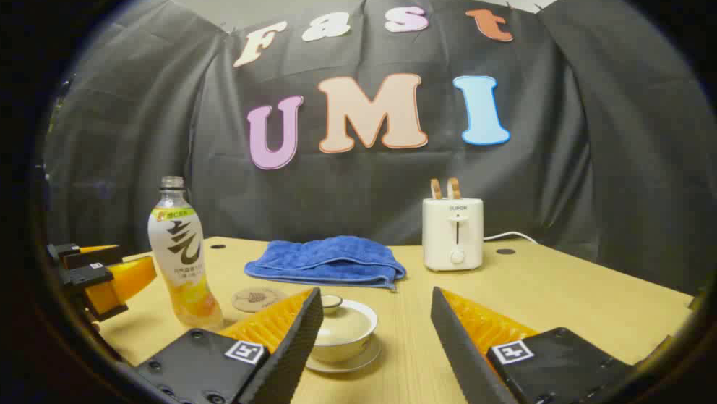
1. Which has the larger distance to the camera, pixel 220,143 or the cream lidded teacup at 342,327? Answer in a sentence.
Of pixel 220,143 and the cream lidded teacup at 342,327, the one farther from the camera is pixel 220,143.
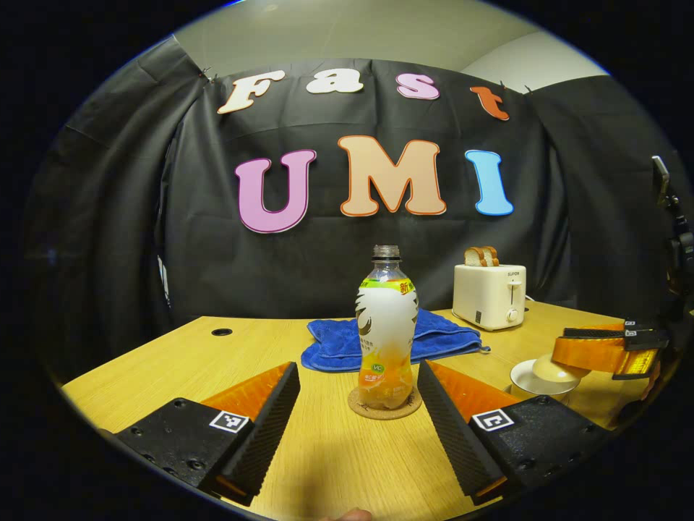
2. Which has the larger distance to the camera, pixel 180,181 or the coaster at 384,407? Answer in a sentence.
Of pixel 180,181 and the coaster at 384,407, the one farther from the camera is pixel 180,181.
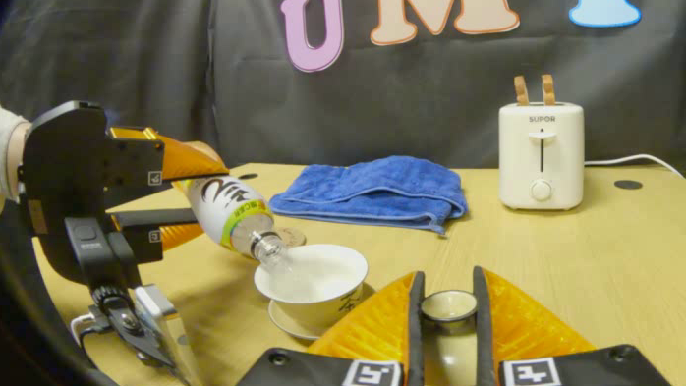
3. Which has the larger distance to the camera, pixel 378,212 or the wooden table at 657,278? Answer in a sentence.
Of pixel 378,212 and the wooden table at 657,278, the one farther from the camera is pixel 378,212.
